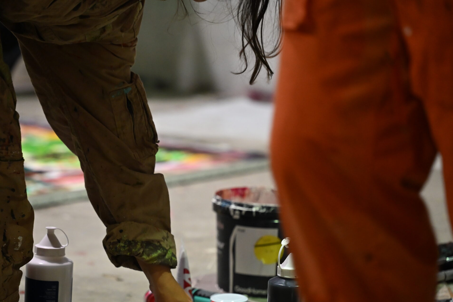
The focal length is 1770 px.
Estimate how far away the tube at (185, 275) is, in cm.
353.5
